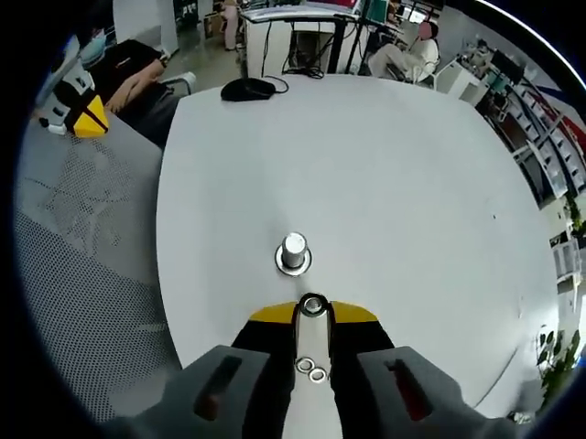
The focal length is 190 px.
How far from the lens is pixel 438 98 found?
48.0 centimetres

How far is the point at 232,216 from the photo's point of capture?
0.725 ft

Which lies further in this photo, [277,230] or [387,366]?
[277,230]

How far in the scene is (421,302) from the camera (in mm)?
198

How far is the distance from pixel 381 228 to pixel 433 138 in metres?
0.30

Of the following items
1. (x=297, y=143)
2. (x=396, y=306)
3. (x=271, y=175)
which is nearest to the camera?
(x=396, y=306)

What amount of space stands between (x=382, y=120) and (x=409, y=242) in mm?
256

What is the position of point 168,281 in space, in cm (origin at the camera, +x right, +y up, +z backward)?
(-16.0, -7.4, -17.9)

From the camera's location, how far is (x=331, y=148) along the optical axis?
0.28m

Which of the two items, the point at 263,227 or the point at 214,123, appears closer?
the point at 263,227

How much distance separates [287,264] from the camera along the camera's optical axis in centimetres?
18.3

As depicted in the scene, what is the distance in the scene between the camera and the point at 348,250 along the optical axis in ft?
0.72

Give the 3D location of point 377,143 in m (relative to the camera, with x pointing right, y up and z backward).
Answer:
(0.127, 0.131, -0.302)

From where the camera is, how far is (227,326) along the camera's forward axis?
170mm

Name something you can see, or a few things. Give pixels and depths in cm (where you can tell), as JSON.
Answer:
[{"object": "threaded stud", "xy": [293, 249], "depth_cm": 14.2}, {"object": "counter", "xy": [385, 183], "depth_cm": 26.5}, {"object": "white table", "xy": [412, 183], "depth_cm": 27.4}, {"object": "computer mouse", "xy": [247, 88]}, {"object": "washer", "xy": [312, 305]}]

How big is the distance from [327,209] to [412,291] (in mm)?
152

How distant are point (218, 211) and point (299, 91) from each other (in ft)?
1.01

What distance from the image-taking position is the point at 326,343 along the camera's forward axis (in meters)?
0.17
